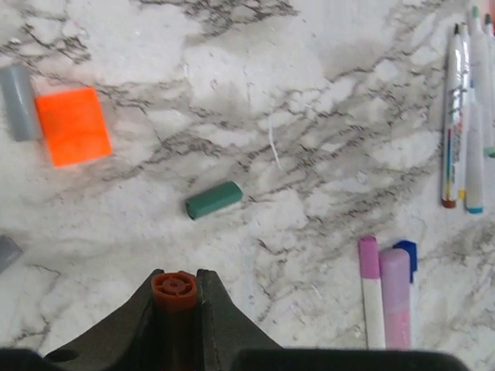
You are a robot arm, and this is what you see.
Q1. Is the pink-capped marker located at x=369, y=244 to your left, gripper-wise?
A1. No.

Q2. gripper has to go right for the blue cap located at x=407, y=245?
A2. Yes.

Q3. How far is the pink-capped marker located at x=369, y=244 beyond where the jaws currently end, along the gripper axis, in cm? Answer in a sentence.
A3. In the pointing direction, the distance still to close between the jaws and the pink-capped marker located at x=369, y=244 is 9.2 centimeters.

